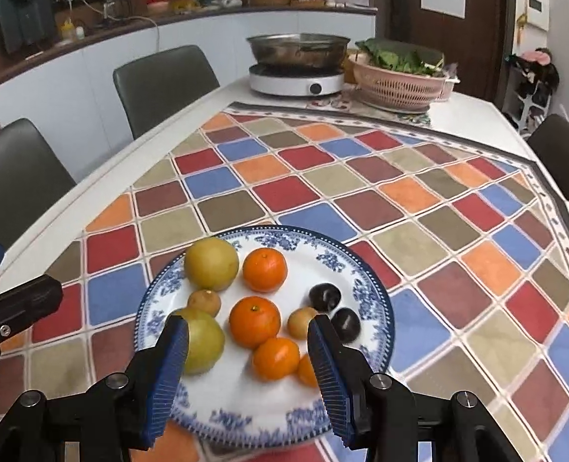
**I want to know how far point [495, 265] is from the camera. Round it.**
around 0.30 meters

**I want to know how far point [441, 9] is from the camera. Round it.**
around 1.51 meters

**I want to know how far point [439, 38] is from the camera. Round it.**
around 1.66 meters

**I want to know how far point [382, 156] is from the camera. Round it.**
around 0.48 meters

